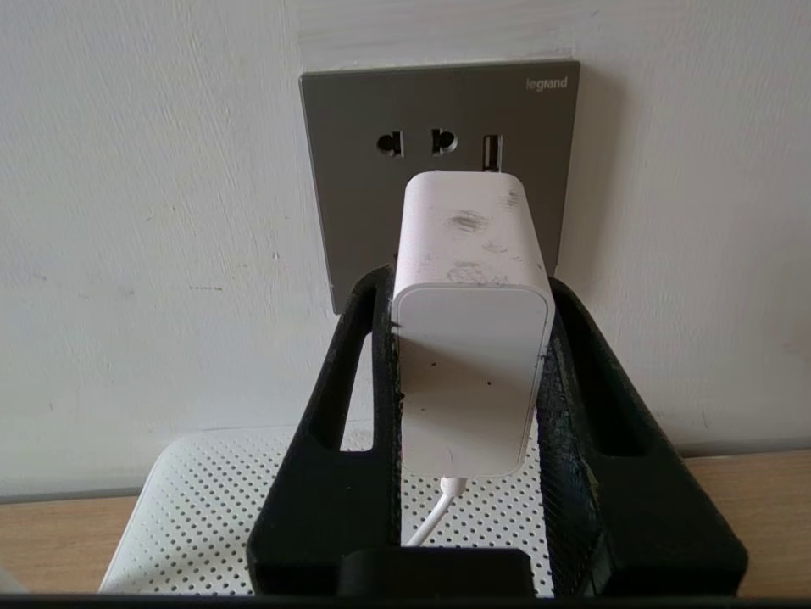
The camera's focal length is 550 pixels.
width across the adapter ... 2.9 centimeters
object length the adapter ... 7.1 centimeters
the router or the adapter in front ... The adapter
